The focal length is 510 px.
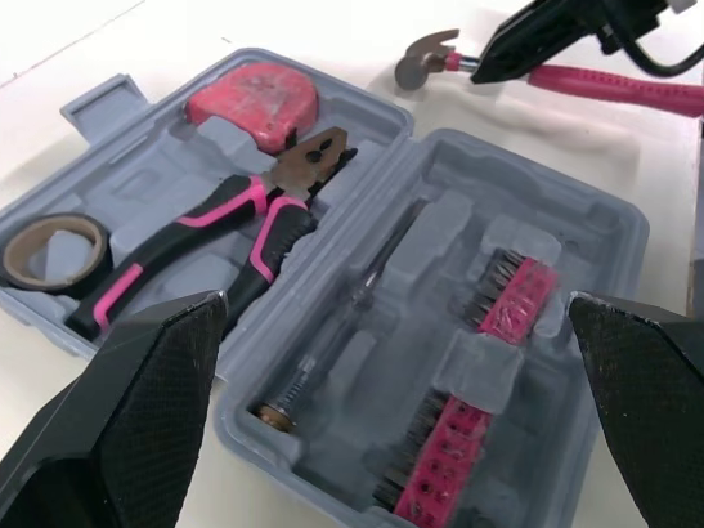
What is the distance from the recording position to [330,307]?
206mm

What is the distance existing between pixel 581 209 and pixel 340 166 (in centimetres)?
12.3

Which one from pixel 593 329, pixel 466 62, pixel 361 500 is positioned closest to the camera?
pixel 593 329

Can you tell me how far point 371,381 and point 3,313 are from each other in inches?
5.94

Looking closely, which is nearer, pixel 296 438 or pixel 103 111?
pixel 296 438

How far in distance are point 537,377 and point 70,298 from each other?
0.616ft

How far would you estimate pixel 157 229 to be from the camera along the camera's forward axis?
8.75 inches

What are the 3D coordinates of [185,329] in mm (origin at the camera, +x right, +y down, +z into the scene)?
(-26, 10, 80)

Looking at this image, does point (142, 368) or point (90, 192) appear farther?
point (90, 192)

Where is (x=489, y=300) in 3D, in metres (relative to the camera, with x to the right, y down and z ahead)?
(0.059, 0.016, 0.215)

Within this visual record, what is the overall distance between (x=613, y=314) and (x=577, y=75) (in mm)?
257

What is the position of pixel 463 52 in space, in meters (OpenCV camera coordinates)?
(0.080, -0.151, 0.359)

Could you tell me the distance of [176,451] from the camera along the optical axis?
0.249 ft

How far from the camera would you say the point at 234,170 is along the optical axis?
0.823 ft

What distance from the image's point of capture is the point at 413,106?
314mm

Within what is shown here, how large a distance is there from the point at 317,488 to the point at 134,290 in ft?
0.35

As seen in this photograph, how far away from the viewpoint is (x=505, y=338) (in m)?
0.20

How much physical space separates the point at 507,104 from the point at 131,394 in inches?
12.35

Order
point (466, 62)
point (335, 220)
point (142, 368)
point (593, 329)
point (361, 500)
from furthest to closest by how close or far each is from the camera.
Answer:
point (466, 62)
point (335, 220)
point (361, 500)
point (593, 329)
point (142, 368)

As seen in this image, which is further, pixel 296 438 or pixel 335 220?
pixel 335 220

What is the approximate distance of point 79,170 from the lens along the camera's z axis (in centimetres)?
23.6

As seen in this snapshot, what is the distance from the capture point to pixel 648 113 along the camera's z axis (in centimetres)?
33.8

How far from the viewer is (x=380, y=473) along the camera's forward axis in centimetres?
17.1
